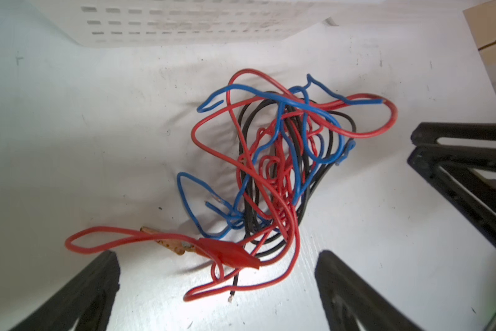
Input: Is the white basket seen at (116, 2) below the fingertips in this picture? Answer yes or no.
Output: no
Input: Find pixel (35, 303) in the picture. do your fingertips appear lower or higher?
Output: higher
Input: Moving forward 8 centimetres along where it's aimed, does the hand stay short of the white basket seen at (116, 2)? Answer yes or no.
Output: no
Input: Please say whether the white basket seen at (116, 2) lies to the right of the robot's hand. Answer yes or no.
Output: no
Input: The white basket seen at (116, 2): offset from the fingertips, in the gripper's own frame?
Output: 4.6 centimetres to the left, then 10.0 centimetres up, then 5.4 centimetres forward
